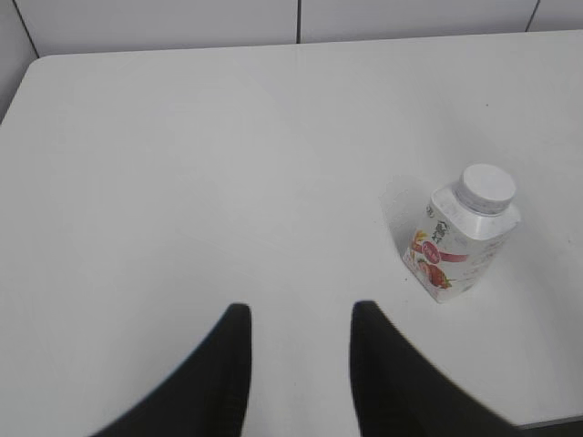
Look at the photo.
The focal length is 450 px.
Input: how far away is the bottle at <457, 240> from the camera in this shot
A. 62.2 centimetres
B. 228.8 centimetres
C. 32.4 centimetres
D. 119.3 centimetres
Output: C.
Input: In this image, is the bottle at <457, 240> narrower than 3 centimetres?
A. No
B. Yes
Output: A.
